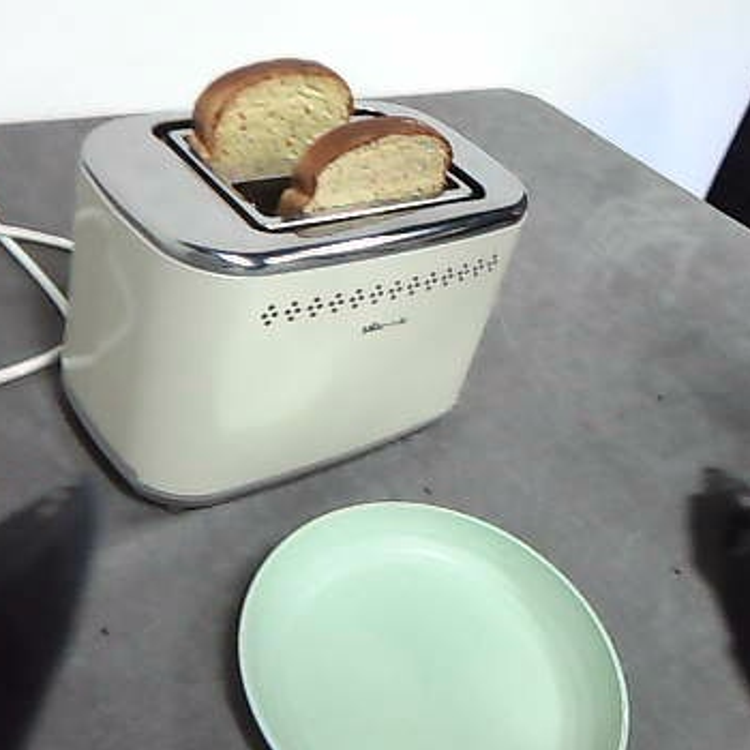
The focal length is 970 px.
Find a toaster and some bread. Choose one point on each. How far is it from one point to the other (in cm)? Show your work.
Toaster: at (279, 305), depth ≈ 47.7 cm
Bread: at (273, 116), depth ≈ 54.2 cm
Gap in the image plane ≈ 10.6 cm
Depth gap = 54.2 - 47.7 = 6.5 cm
Total distance = √(gap in the image plane² + depth gap²) = √(10.6² + 6.5²) = 12.4 cm
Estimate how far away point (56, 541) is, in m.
0.12
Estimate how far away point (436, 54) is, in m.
1.18
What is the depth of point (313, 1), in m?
1.01
